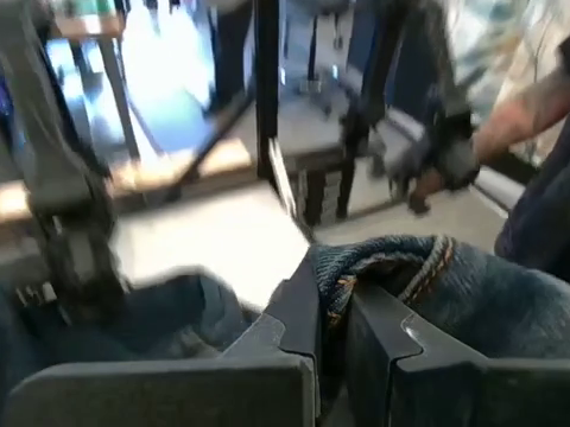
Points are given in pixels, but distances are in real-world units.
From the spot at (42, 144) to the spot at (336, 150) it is 70.0 centimetres.
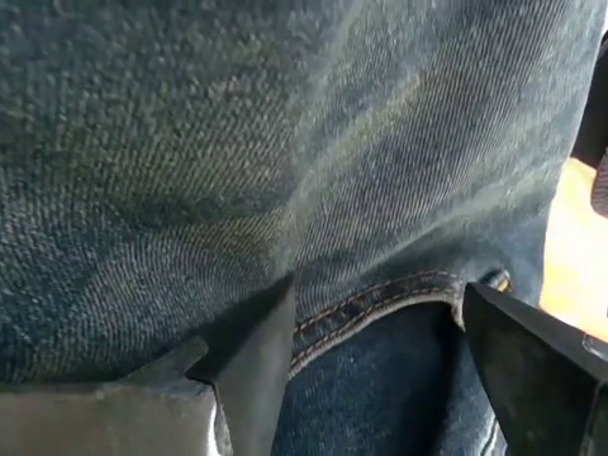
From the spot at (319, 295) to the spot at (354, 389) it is 3.3 centimetres.
